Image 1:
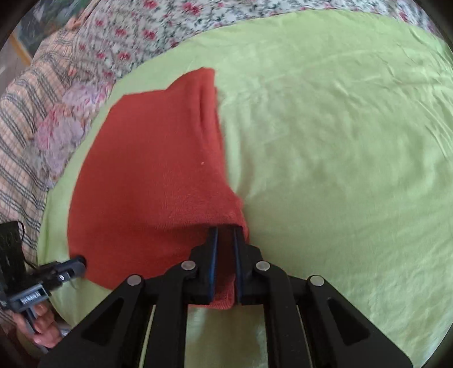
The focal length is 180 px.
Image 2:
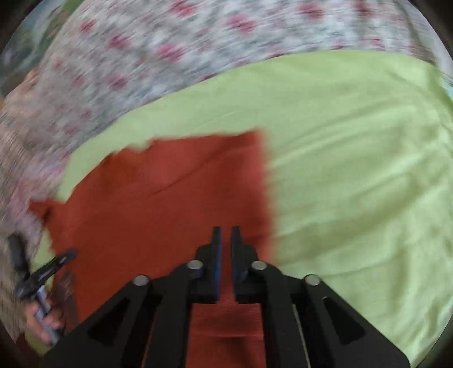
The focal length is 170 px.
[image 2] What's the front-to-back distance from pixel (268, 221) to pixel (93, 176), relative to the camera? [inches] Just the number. 6
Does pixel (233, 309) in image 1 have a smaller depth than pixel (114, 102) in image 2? Yes
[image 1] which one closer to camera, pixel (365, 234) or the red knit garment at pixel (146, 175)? pixel (365, 234)
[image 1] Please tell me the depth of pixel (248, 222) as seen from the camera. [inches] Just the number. 5
